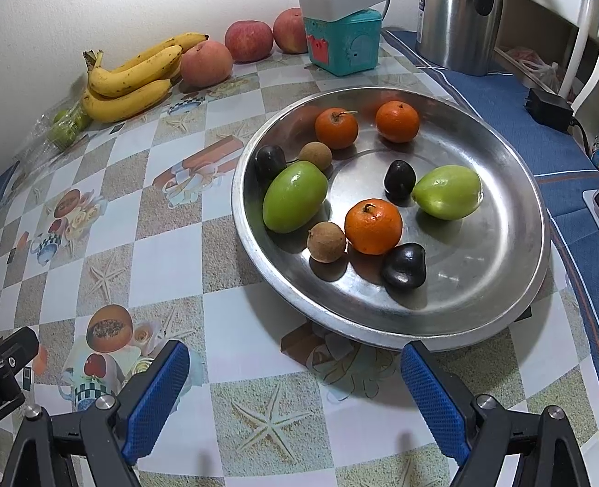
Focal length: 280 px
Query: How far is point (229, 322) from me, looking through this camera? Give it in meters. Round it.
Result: 0.17 m
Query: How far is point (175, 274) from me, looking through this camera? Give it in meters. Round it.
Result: 0.20 m
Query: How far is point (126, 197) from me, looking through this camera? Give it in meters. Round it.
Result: 0.25 m
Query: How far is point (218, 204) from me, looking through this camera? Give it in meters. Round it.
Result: 0.22 m
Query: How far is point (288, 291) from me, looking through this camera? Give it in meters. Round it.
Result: 0.14 m
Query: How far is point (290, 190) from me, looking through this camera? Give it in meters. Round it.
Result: 0.18 m
